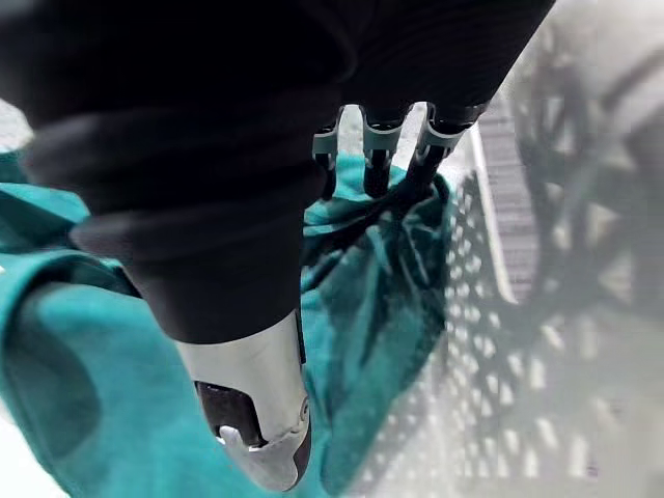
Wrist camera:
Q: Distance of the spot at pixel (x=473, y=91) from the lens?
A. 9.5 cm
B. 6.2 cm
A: A
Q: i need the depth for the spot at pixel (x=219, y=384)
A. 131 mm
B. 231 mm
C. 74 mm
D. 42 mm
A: C
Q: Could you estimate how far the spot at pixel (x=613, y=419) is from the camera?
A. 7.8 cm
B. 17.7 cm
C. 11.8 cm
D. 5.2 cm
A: A
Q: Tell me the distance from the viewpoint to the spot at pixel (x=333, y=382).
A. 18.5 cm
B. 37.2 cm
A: A
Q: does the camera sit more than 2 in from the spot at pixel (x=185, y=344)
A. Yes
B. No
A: A
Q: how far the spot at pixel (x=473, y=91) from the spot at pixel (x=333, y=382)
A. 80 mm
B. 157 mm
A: B
